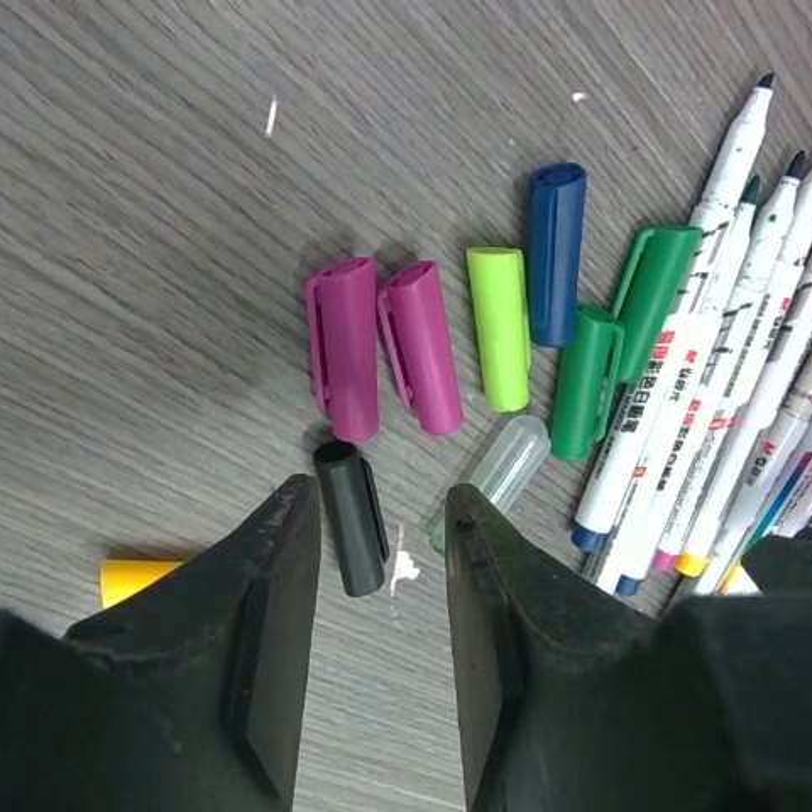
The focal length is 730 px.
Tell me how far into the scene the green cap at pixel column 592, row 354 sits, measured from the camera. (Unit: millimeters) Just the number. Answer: 181
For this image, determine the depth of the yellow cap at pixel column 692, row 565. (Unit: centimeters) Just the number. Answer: 23.4
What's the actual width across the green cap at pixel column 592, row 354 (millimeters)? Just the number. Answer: 14
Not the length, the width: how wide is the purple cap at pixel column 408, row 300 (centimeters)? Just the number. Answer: 1.4
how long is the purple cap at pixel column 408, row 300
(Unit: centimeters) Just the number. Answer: 4.1
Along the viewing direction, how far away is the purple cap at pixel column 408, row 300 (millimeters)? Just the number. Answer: 157
